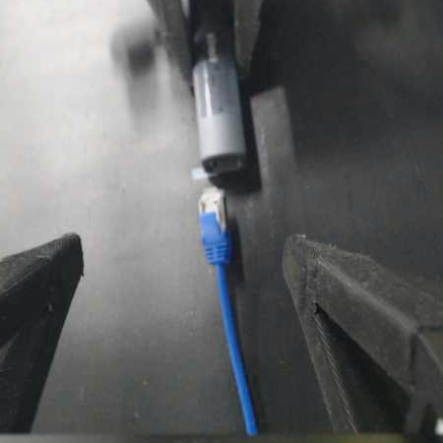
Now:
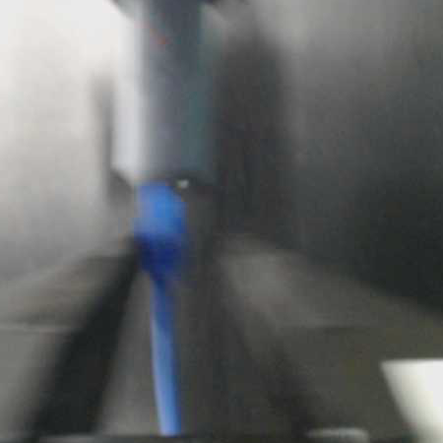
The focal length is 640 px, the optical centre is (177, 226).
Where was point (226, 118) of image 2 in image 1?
[249, 122]
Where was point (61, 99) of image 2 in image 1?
[138, 125]
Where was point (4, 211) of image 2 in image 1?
[105, 196]
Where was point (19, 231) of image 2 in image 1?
[115, 208]
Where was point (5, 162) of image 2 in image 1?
[104, 167]
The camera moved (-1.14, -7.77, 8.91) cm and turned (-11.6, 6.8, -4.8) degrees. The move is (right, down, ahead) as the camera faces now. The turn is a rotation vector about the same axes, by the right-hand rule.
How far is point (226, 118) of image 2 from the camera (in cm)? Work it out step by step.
Same point in image 1: (249, 122)
Lens distortion: small
Corrected for the turn = (249, 122) rotated by (11.6, -6.8, 4.8) degrees = (189, -13)
Parallax in y = -13 − 118 = -131 px
Pixels from centre = -13 − 226 = -239 px
Depth = (focal length × move down − pixels from centre × move ahead) / parallax = (640 × (-7.77) − (-239) × 8.91) / (-131) = (-4972.8 − (-2129.49)) / (-131) = -2843.31 / (-131) = 21.7 cm
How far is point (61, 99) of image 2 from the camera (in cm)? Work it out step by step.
Same point in image 1: (138, 125)
Lens distortion: small
Corrected for the turn = (138, 125) rotated by (11.6, -6.8, 4.8) degrees = (71, -23)
Parallax in y = -23 − 99 = -122 px
Pixels from centre = -23 − 226 = -249 px
Depth = (focal length × move down − pixels from centre × move ahead) / parallax = (640 × (-7.77) − (-249) × 8.91) / (-122) = (-4972.8 − (-2218.59)) / (-122) = -2754.21 / (-122) = 22.6 cm
